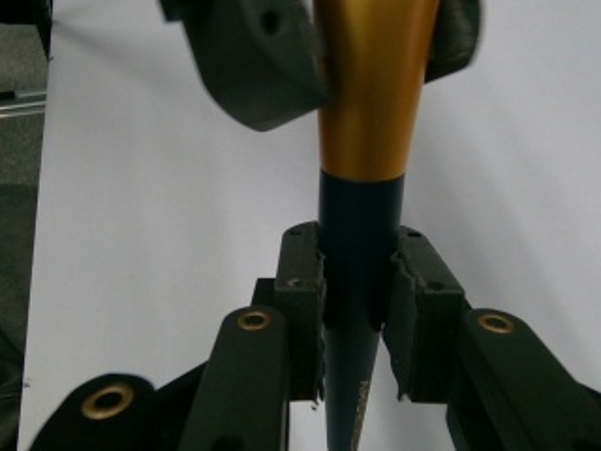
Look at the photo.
Prompt: delta depth the point at (x=30, y=76) vs the dark handle near (x=361, y=245)?
Options: 78.0in | 35.7in | 16.3in | 170.5in
Response: 35.7in

Prompt: So which is further, the point at (x=224, y=198) or the gold ferrule near (x=372, y=85)?
Options: the gold ferrule near (x=372, y=85) | the point at (x=224, y=198)
Response: the point at (x=224, y=198)

Prompt: What is the depth value of the point at (x=451, y=414)?
Options: 2.8in | 1.7in | 4.6in | 1.1in
Response: 2.8in

Prompt: Need depth of the point at (x=496, y=404) from the camera.
Options: 2.1in | 4.3in
Response: 2.1in

Prompt: The point at (x=89, y=237) — depth?
Options: 18.1in | 8.1in | 12.1in
Response: 8.1in

Prompt: Distance from the dark handle near (x=361, y=245) to the gold ferrule near (x=372, y=85)?
Options: 1.3in | 4.7in | 2.4in
Response: 1.3in

Prompt: So is the point at (x=414, y=329) further from the camera than 2in, would you say?
Options: No | Yes
Response: Yes

